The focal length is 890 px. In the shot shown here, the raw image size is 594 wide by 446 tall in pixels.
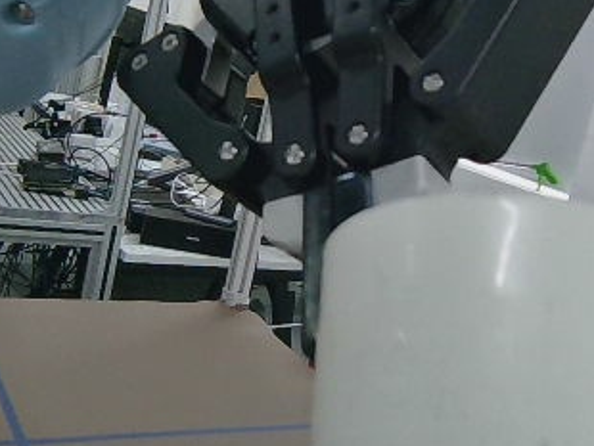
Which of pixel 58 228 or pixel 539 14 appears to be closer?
pixel 539 14

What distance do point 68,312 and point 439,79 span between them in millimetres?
1119

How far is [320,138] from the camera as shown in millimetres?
205

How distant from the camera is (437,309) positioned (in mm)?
119

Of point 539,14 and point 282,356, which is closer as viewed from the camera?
point 539,14

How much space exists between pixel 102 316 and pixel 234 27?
104.8 cm

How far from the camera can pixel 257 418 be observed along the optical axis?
40.88 inches

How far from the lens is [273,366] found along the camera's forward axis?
1194 millimetres

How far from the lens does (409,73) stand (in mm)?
195

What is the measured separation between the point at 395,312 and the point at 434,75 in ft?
0.28

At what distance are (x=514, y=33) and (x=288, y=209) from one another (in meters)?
0.07

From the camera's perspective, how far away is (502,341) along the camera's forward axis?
115 mm

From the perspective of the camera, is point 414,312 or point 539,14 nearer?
point 414,312

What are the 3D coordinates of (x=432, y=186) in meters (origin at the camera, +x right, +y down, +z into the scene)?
(0.029, -0.008, 0.188)

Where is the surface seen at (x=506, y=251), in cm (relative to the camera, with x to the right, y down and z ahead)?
(2.8, 0.4, 11.8)

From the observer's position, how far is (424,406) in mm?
118

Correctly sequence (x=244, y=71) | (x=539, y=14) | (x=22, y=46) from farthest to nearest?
(x=244, y=71) > (x=22, y=46) > (x=539, y=14)

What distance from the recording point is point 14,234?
1.84 meters

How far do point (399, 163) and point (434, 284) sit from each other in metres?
0.07

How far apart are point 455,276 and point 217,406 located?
955mm

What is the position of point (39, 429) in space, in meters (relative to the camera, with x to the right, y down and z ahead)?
(-0.252, 0.204, 0.919)

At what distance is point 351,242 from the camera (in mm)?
134

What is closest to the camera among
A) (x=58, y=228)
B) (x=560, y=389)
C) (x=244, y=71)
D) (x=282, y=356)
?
(x=560, y=389)
